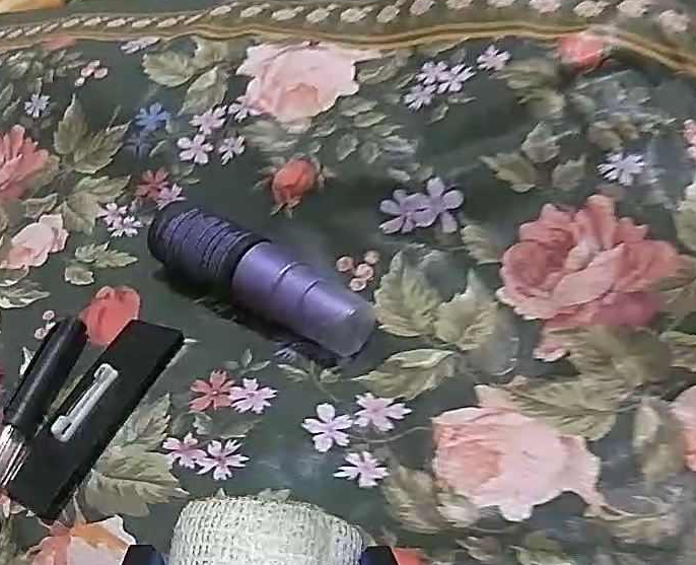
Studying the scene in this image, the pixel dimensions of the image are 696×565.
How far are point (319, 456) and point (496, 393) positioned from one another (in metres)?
0.055

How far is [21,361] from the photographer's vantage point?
203 mm

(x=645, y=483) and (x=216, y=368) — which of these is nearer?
(x=645, y=483)

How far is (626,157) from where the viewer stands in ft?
0.653

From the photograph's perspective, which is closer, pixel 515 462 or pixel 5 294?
pixel 515 462

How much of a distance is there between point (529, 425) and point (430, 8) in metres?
0.183

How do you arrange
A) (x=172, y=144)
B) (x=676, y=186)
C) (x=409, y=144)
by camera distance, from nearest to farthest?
1. (x=676, y=186)
2. (x=409, y=144)
3. (x=172, y=144)

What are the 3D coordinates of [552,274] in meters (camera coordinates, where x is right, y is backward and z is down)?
(0.066, -0.196, -0.005)

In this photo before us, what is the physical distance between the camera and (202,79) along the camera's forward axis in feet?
0.883

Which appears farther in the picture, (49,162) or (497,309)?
(49,162)

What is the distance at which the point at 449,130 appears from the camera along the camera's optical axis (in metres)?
0.226

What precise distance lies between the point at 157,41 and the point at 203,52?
34 mm

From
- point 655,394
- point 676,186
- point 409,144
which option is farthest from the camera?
point 409,144

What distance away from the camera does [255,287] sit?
199 millimetres

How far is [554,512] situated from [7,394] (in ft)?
0.594

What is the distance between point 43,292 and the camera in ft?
0.747

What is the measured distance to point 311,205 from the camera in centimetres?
23.1

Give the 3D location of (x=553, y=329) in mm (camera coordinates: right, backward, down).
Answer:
(64, -188, 12)

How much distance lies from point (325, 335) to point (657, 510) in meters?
0.111

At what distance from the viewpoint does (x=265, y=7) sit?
29.8cm

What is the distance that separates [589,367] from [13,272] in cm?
22.4

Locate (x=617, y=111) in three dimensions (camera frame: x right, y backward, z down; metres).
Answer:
(0.097, -0.206, -0.065)

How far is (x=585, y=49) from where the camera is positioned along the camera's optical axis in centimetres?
21.6
